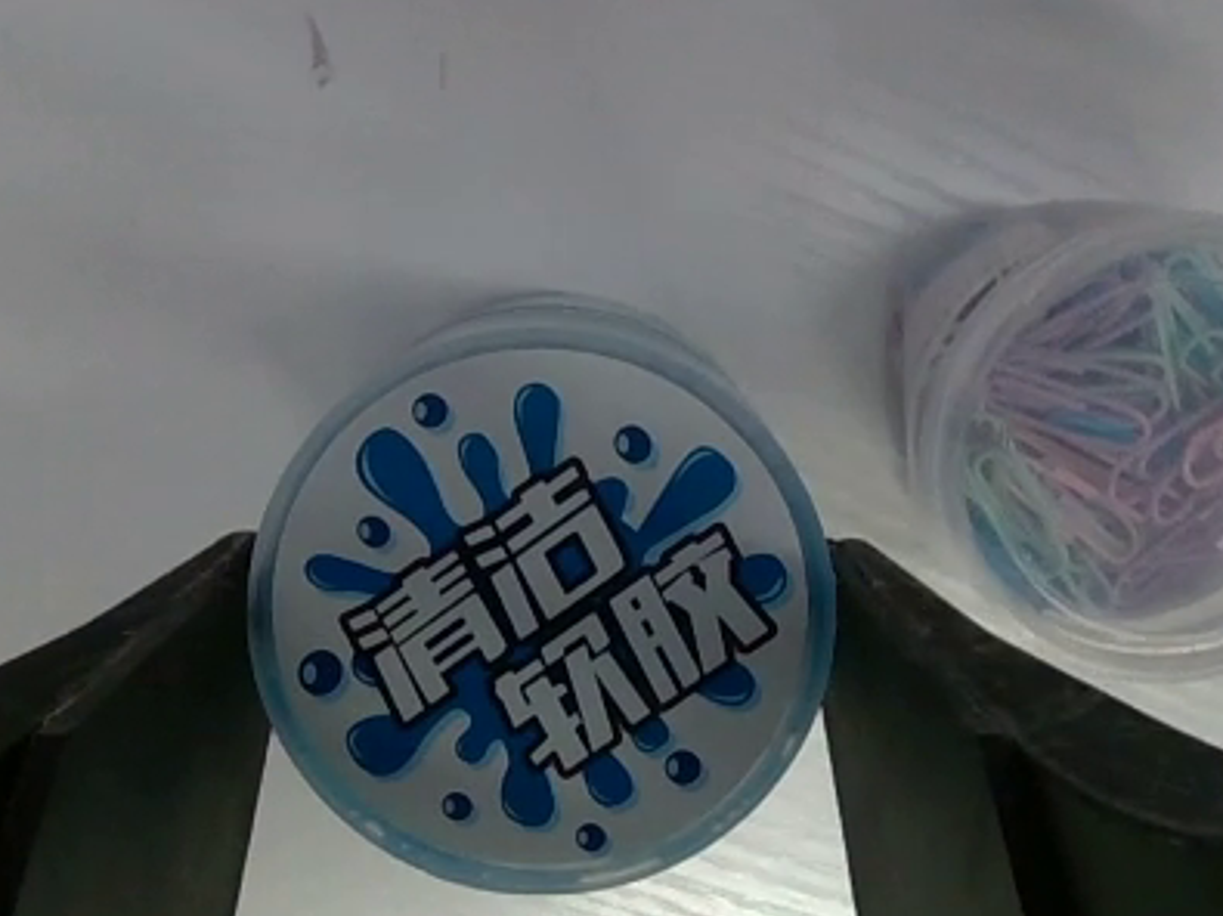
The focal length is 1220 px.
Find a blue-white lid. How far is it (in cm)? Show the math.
Position in the image: (543, 589)
Edges: (312, 784), (771, 441)
Size in pixels = √((771 − 312)² + (784 − 441)²) = 573 px
Physical size ≈ 6.3 cm
Depth = focal length × physical size / size in pixels = 1220 × 6.3 / 573 = 13.4 cm
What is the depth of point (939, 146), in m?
0.19
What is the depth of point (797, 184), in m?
0.19
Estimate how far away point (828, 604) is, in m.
0.13
